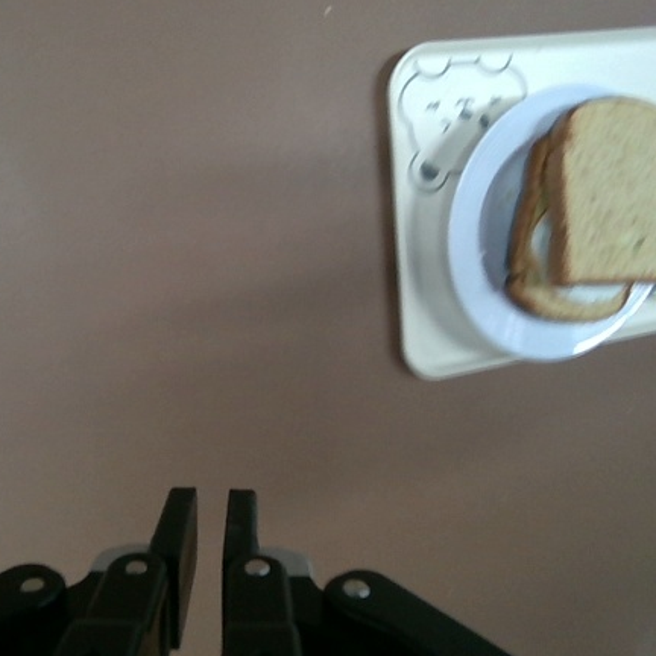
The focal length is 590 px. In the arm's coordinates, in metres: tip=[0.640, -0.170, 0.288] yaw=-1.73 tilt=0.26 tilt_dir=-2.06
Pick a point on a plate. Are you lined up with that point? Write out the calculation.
Plate: pixel (480, 246)
Where the gripper would land: (139, 341)
Gap right in the image ≈ 0.280 m
Gap up in the image ≈ 0.065 m
Image right, in the arm's axes = (cos(yaw), sin(yaw)) = (cos(-1.73), sin(-1.73)) = (-0.159, -0.987)
Image up, in the arm's axes = (-sin(yaw), cos(yaw)) = (0.987, -0.159)
Move = gap right × image right + gap up × image up = 0.280 × (-0.159, -0.987) + 0.065 × (0.987, -0.159) = (0.020, -0.287) m
Target = tip + move = (0.640, -0.170) + (0.020, -0.287) = (0.660, -0.457) m
Distance to move = √(0.020² + (-0.287)²) = 0.288 m
Lined up (within 0.02 m)? 0.288 ≥ 0.02, so no
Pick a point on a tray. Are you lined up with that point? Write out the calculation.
Tray: pixel (428, 339)
Where the gripper would land: (139, 341)
Gap right in the image ≈ 0.244 m
Gap up in the image ≈ -0.013 m
Image right, in the arm's axes = (cos(yaw), sin(yaw)) = (cos(-1.73), sin(-1.73)) = (-0.159, -0.987)
Image up, in the arm's axes = (-sin(yaw), cos(yaw)) = (0.987, -0.159)
Move = gap right × image right + gap up × image up = 0.244 × (-0.159, -0.987) + (-0.013) × (0.987, -0.159) = (-0.052, -0.239) m
Target = tip + move = (0.640, -0.170) + (-0.052, -0.239) = (0.588, -0.409) m
Distance to move = √((-0.052)² + (-0.239)²) = 0.245 m
Lined up (within 0.02 m)? 0.245 ≥ 0.02, so no
